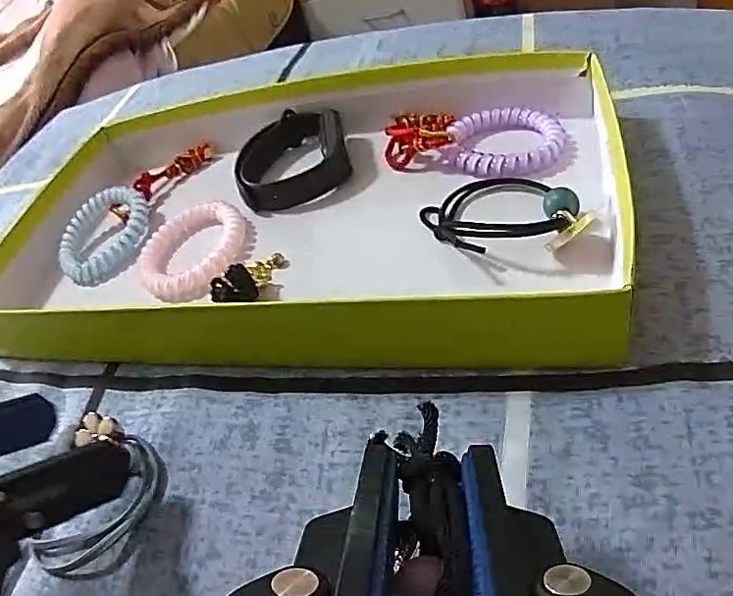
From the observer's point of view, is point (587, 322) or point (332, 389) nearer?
point (587, 322)

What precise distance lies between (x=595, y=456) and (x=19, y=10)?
81.34 inches

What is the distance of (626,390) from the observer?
6.19 inches

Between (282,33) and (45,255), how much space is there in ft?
4.206

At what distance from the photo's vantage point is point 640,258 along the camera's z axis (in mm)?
191

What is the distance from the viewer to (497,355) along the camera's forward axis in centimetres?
16.8

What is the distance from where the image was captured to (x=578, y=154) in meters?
0.237

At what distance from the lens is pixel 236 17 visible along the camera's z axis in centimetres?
114.1

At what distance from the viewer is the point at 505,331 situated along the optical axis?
0.160m

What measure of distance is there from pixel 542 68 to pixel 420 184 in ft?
0.257

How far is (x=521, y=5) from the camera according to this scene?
4.664ft

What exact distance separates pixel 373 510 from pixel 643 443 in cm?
8.7

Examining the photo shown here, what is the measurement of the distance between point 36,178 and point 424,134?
30.8 centimetres

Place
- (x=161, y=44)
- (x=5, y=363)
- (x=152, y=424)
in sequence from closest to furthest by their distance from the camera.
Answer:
(x=152, y=424)
(x=5, y=363)
(x=161, y=44)

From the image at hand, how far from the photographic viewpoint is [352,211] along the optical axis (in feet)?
0.809

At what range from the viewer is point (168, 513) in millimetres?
171

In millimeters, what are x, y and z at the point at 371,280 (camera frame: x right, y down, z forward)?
(2, -6, 216)

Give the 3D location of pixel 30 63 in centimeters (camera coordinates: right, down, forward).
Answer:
(-69.5, -47.7, 103.2)

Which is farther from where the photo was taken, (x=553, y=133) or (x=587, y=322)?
(x=553, y=133)

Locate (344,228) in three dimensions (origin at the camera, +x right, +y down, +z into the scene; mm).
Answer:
(-9, -28, 241)

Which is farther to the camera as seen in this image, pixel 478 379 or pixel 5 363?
pixel 5 363

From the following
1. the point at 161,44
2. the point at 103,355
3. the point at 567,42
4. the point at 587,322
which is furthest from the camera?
the point at 161,44

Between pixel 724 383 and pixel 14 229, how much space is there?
31.4cm
